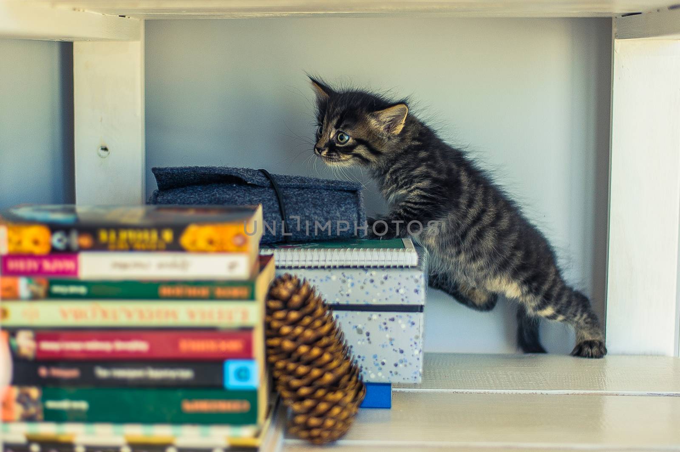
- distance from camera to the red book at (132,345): 0.74 metres.
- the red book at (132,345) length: 0.19 metres.
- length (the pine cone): 0.14 metres.
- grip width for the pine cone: 0.06 metres.
